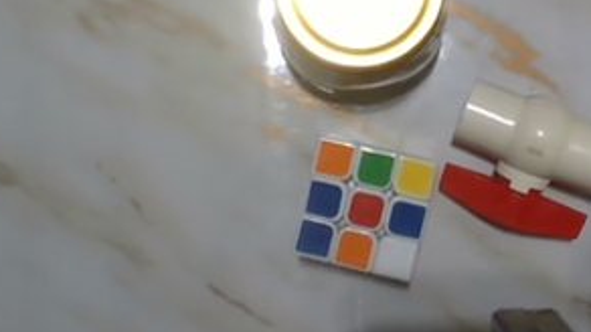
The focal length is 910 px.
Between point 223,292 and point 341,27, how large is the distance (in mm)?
160

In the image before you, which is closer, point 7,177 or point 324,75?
point 324,75

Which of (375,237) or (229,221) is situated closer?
(375,237)

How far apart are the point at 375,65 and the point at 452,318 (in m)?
0.151

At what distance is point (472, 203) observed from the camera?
0.445 meters

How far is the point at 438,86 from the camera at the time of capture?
45.6 centimetres

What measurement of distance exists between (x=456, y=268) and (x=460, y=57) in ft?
0.348

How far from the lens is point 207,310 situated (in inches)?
18.31

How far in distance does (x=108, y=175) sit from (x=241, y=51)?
3.56 inches

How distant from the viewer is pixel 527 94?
1.486ft

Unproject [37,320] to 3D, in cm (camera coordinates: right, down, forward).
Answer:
(-12.7, 7.6, 47.1)

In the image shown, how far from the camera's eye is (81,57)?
466 mm

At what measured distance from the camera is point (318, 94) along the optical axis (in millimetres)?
459

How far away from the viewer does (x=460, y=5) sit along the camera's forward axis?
0.454 m

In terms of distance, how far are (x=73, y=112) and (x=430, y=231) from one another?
188 millimetres

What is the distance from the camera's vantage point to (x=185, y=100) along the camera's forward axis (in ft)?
1.520

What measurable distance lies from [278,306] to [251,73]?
11.7 cm

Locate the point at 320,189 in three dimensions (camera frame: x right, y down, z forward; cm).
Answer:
(1.1, 1.0, 40.7)

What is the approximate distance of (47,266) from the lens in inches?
18.50

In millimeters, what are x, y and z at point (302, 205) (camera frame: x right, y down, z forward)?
(4, 20, 461)

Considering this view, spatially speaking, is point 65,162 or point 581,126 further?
point 65,162
